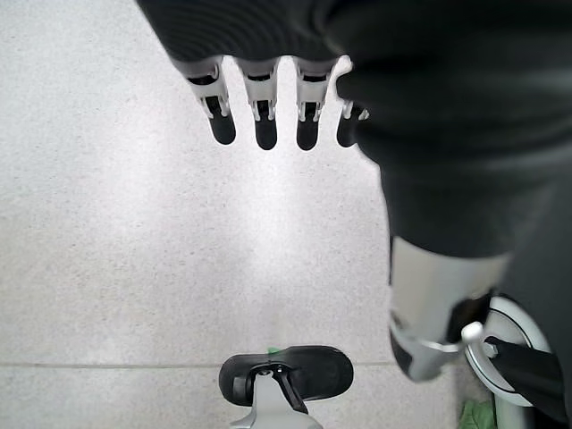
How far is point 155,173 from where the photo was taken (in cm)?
51.4

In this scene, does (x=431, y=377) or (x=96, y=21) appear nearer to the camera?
(x=431, y=377)

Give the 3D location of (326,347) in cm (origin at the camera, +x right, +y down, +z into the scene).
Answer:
(5.9, 19.4, 46.7)

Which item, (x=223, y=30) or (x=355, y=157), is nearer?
(x=223, y=30)

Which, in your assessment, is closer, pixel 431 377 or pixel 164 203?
pixel 431 377

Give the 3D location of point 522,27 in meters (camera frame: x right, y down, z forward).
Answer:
(0.035, -0.031, 0.041)

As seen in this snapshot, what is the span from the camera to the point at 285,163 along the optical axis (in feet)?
1.81

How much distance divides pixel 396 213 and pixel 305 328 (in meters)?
0.44

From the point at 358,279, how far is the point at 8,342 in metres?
0.57

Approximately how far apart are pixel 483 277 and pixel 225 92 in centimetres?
12.9

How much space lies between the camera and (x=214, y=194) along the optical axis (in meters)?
0.52

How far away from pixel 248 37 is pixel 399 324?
0.09m

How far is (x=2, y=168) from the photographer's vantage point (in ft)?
1.58

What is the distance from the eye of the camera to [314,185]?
0.55 meters

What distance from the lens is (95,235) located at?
477 millimetres

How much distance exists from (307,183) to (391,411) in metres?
0.42

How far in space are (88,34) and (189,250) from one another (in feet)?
1.62

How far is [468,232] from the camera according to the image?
0.204 ft

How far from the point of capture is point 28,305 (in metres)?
0.44

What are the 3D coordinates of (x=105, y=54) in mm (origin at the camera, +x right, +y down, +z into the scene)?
(-369, -351, 553)

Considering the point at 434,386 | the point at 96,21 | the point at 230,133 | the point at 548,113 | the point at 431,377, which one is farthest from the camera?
the point at 96,21

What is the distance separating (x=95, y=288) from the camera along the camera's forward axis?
457 mm

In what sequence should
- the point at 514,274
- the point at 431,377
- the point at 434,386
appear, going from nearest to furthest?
1. the point at 431,377
2. the point at 514,274
3. the point at 434,386
